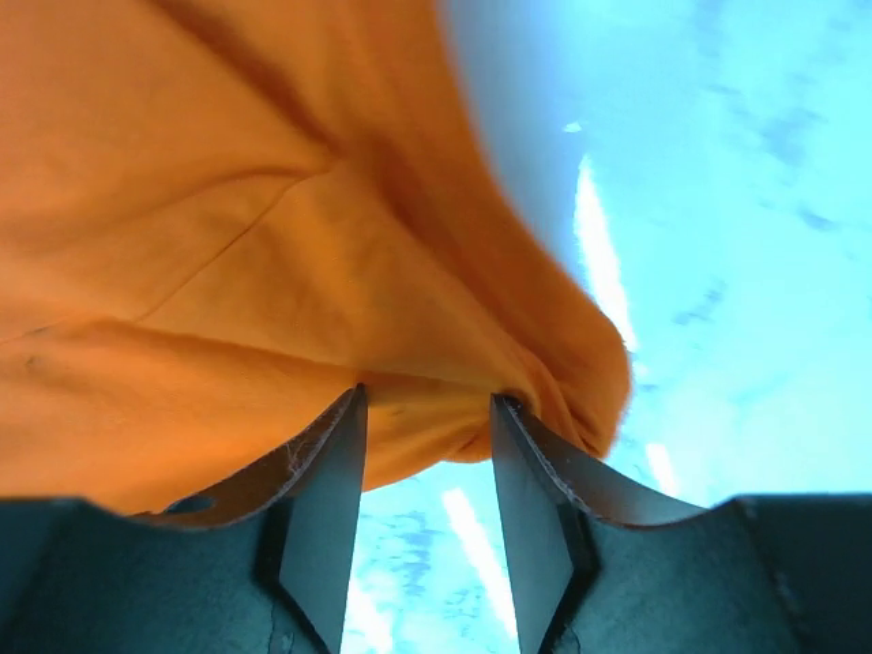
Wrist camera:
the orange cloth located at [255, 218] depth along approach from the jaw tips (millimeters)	38
